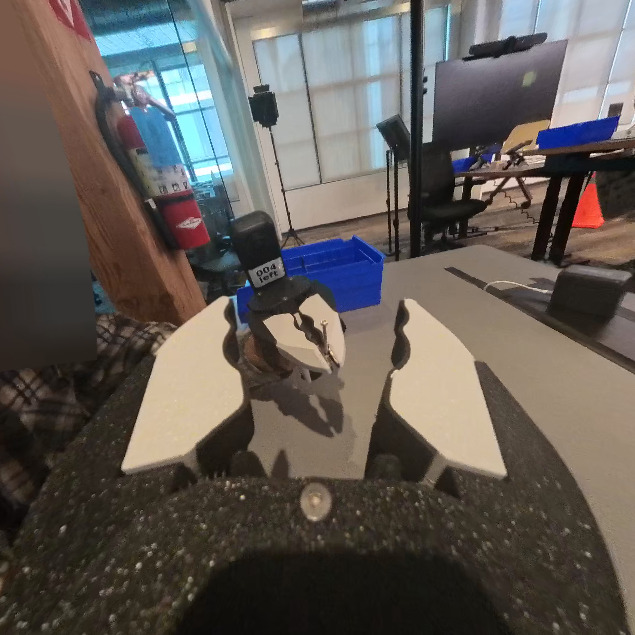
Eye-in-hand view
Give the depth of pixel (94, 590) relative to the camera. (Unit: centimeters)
3.9
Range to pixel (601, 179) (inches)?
80.8
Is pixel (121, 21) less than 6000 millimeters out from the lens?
Yes
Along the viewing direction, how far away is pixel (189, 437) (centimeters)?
6.4
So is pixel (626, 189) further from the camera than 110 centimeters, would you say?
Yes
